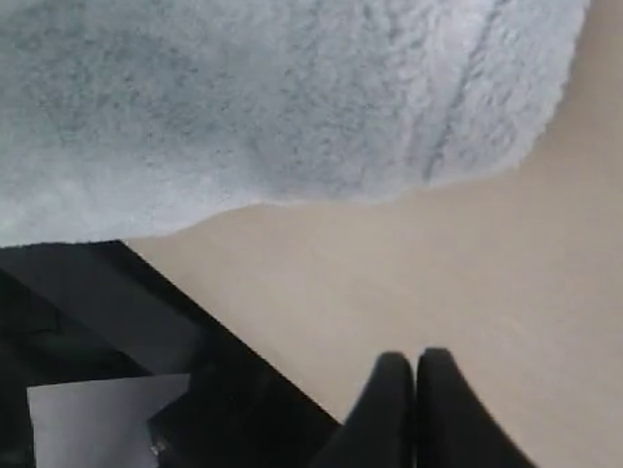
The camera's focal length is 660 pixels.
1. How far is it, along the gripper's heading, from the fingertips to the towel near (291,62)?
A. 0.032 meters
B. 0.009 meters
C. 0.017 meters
A
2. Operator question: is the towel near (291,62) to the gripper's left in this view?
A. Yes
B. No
A
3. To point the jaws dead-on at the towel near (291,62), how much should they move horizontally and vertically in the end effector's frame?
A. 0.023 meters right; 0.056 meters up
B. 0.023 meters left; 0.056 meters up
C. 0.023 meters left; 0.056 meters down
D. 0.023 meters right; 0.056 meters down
B
